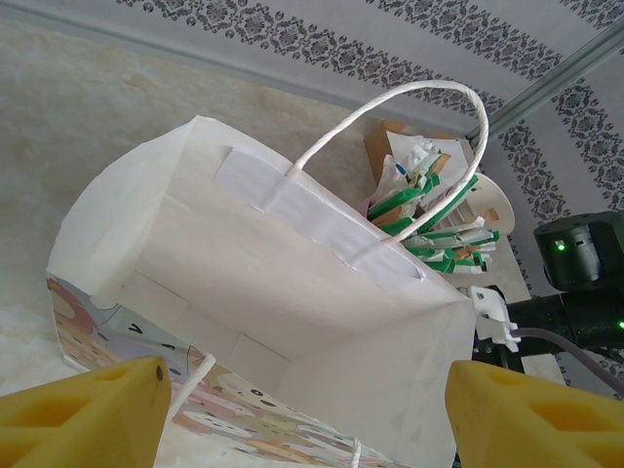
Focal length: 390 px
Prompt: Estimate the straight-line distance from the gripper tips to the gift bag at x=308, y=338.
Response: 310 mm

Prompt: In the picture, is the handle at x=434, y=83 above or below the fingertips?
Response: above

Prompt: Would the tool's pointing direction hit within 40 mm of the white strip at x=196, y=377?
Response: nope

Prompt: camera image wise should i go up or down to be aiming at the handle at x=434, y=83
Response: up

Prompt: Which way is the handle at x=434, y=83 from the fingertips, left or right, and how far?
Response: 72 mm to the right

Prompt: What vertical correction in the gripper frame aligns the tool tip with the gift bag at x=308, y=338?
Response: 196 mm down

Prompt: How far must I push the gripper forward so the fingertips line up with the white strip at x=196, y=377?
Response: 35 mm

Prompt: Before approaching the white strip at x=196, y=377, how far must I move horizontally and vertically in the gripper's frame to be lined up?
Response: 42 mm to the left, then 37 mm down

